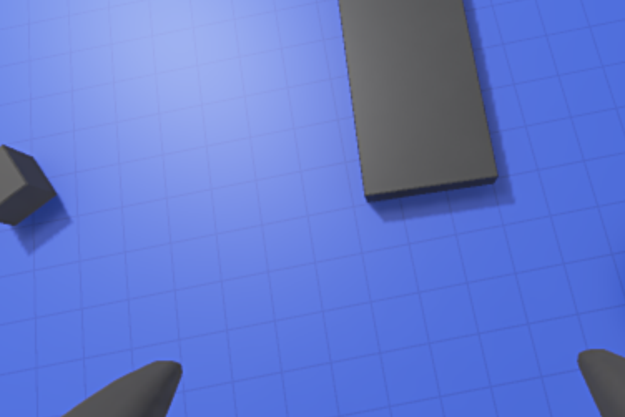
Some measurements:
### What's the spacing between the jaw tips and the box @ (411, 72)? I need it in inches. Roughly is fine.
10 inches, roughly.

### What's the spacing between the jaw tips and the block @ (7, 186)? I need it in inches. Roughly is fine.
13 inches, roughly.

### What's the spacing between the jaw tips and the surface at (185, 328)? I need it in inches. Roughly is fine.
11 inches, roughly.

